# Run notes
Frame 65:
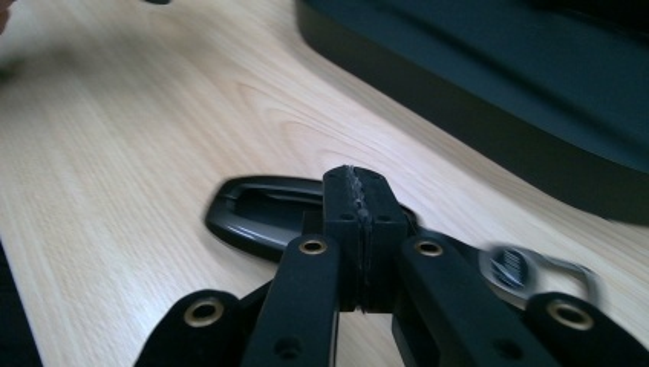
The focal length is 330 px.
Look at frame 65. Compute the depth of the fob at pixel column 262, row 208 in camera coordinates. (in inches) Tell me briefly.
About 5.1 inches from the camera.
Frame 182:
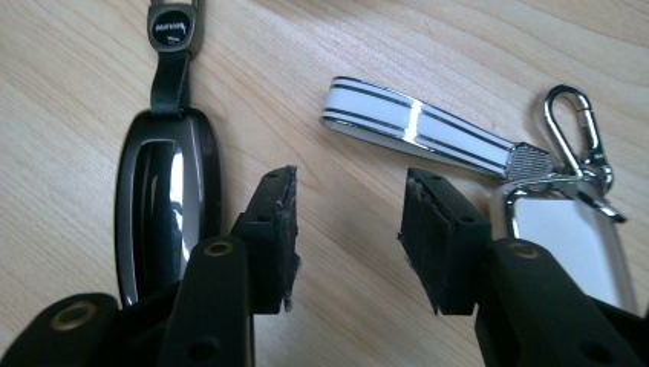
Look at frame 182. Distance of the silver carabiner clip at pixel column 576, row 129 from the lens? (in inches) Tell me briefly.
It's about 5.3 inches away.
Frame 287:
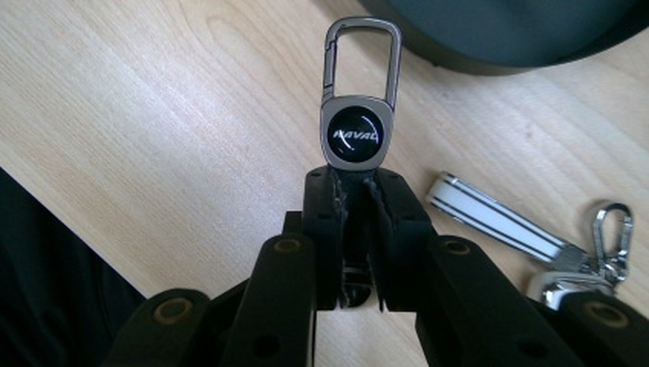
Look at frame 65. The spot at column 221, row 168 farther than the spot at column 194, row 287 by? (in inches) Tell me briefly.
My estimate is 1.4 inches.
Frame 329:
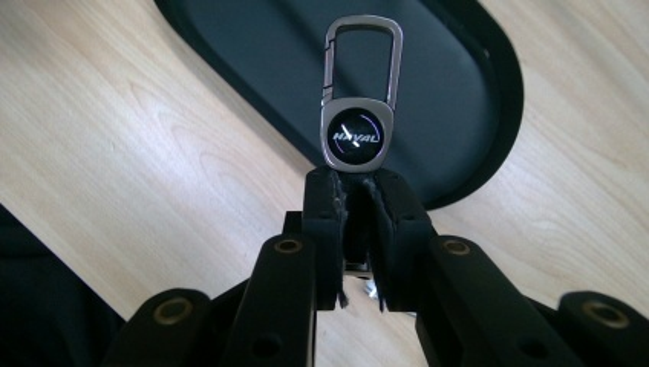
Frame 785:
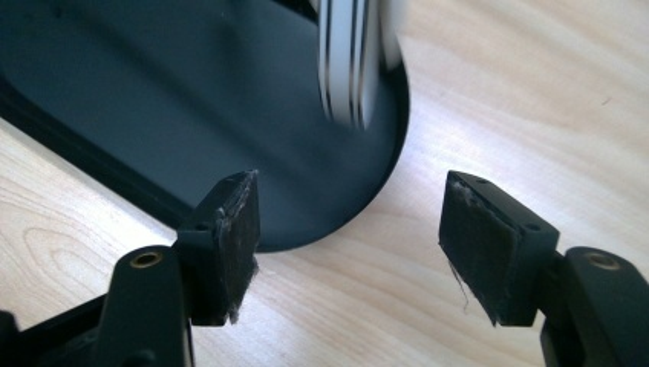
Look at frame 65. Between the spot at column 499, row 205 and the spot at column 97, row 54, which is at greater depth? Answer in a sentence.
The spot at column 97, row 54 is the more distant one.
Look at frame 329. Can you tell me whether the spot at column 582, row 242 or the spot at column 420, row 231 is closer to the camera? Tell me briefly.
Going with the spot at column 420, row 231.
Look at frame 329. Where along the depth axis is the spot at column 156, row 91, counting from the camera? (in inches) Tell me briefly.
It's about 10.0 inches away.
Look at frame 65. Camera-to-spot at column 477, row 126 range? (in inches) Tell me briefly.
Maybe 6.1 inches.
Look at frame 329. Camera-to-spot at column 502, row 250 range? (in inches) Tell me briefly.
Estimated at 10.2 inches.
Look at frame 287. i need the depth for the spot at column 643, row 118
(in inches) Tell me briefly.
6.4 inches or so.
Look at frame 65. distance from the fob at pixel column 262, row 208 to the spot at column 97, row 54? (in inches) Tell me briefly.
Estimated: 7.7 inches.
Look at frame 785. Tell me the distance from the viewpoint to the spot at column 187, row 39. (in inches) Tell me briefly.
About 8.1 inches from the camera.
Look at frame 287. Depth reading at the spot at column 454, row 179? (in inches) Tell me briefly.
It's about 6.1 inches away.
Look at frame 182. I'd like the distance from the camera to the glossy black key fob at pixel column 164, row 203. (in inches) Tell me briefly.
That's 4.8 inches.
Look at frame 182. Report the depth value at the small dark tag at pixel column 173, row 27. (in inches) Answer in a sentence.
The camera is 5.2 inches from the small dark tag at pixel column 173, row 27.
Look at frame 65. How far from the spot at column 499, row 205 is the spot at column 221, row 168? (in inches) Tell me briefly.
About 5.2 inches, straight-line.
